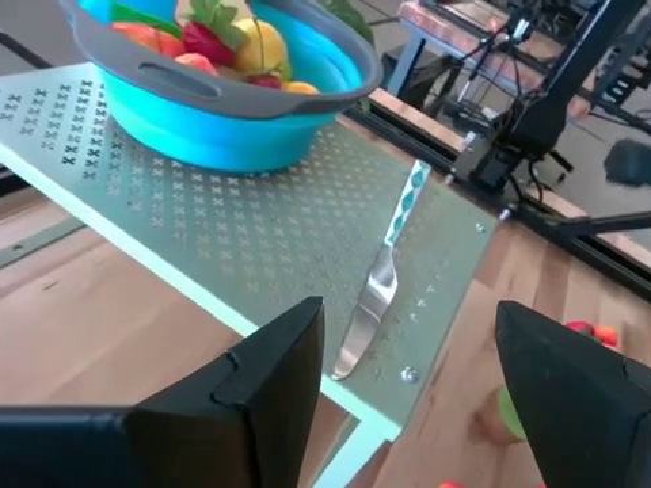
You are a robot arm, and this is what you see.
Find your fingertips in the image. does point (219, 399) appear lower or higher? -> In the image, point (219, 399) appears lower than the fingertips.
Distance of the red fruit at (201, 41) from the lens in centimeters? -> Approximately 26.5 cm.
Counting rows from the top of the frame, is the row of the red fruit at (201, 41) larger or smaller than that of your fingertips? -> The row number is smaller for the red fruit at (201, 41).
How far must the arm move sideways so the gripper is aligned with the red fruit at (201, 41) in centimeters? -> It's 11.3 cm left.
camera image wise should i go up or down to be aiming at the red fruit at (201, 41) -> Up, toward the red fruit at (201, 41).
